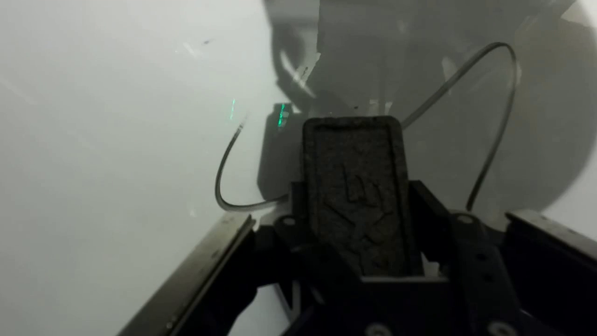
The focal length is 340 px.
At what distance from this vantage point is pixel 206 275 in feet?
0.31

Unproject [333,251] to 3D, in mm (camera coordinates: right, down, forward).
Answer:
(10, 24, 99)

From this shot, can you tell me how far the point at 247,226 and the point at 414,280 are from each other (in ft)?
0.18

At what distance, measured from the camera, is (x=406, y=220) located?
147mm

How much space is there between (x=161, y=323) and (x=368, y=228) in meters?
0.09

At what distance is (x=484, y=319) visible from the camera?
0.239 feet

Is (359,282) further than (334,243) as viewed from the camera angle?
No

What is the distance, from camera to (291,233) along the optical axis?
116 millimetres

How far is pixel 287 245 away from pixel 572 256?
0.09m

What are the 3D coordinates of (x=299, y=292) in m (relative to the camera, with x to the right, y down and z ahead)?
(0.000, 0.037, 0.103)

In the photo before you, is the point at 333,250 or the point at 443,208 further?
the point at 443,208

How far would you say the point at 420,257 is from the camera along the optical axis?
0.461 ft

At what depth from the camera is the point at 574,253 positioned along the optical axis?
104mm

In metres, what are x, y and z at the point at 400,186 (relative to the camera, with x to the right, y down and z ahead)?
(0.047, 0.008, 0.154)

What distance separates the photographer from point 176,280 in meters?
0.09

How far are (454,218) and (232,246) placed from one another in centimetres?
8.1

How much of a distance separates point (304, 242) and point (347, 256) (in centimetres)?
4.2

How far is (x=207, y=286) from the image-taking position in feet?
0.30

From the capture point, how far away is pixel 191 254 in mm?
103
